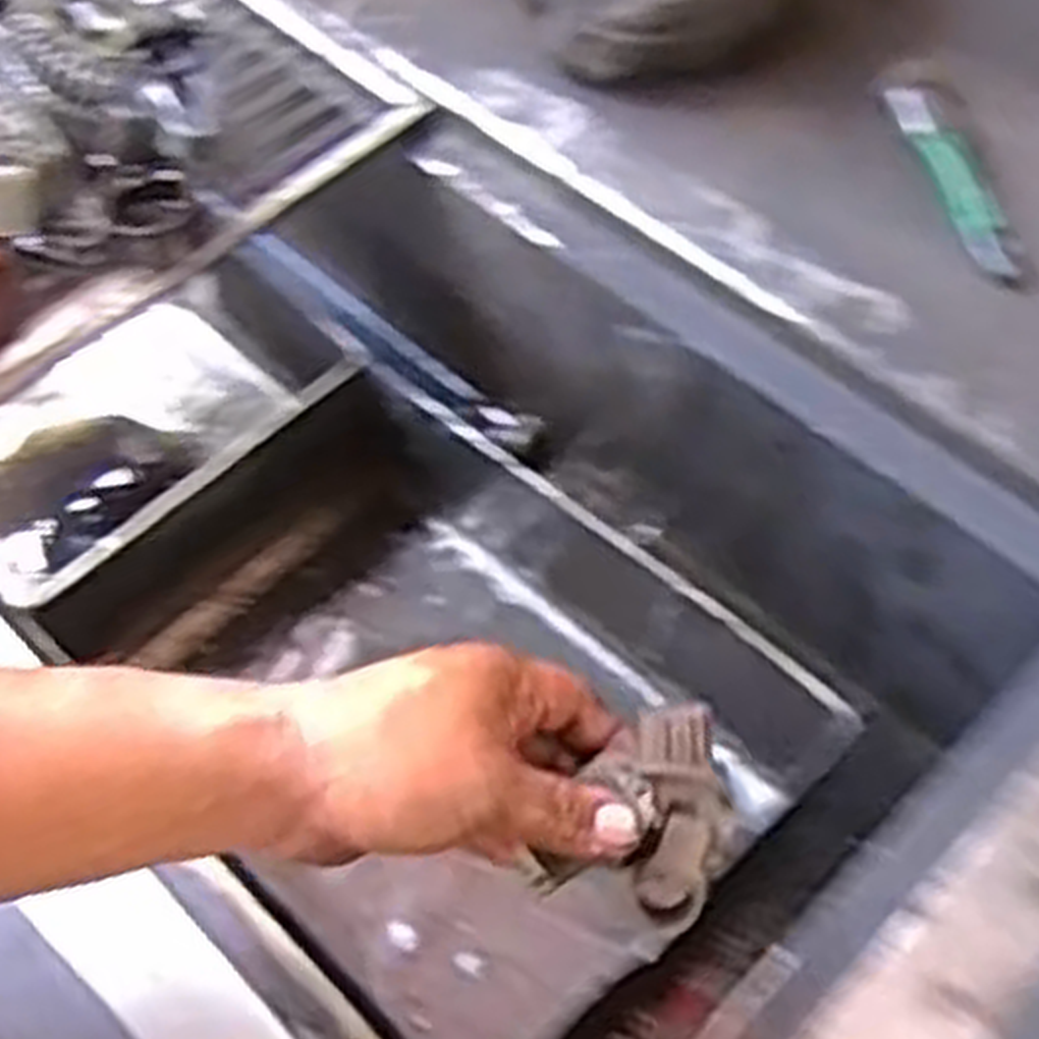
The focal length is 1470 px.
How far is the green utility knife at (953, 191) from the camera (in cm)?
80.3
